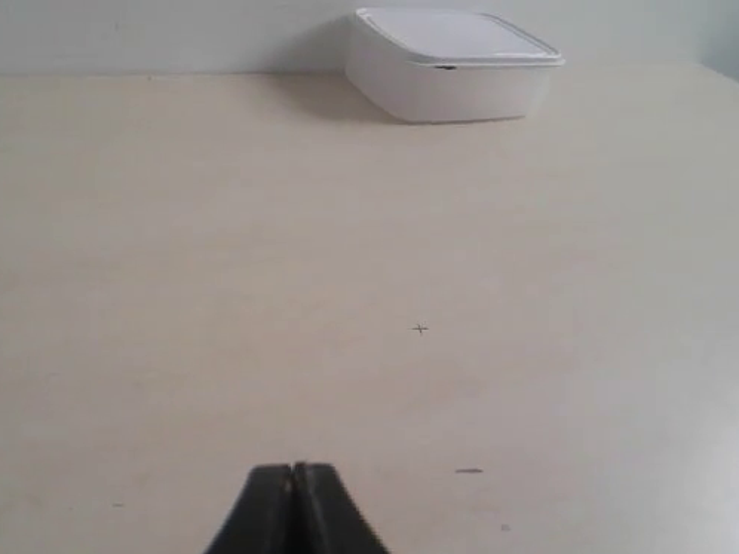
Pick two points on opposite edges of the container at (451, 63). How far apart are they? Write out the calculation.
Real size ≈ 19.3 cm
Edges: (346, 64), (554, 69)
Apparent size = √((554 − 346)² + (69 − 64)²) = 208 px
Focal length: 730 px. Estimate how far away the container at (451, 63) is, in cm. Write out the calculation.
Depth = focal length × real size / apparent size = 730 × 19.3 / 208 = 67.7 cm
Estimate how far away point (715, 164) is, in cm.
70.8
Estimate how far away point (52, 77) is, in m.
0.623
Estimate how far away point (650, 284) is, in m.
0.513
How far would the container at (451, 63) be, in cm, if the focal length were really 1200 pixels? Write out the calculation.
Depth = focal length × real size / apparent size = 1200 × 19.3 / 208 = 111.3 cm
